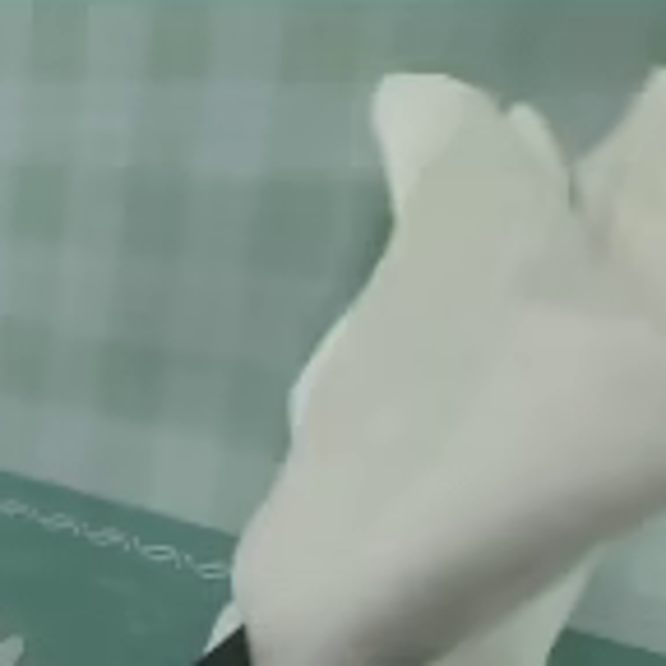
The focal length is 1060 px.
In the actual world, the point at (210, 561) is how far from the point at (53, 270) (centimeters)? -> 18.2
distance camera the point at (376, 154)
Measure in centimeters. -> 45.8
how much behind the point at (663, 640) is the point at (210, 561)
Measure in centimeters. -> 10.4
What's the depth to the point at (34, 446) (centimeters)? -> 56.9
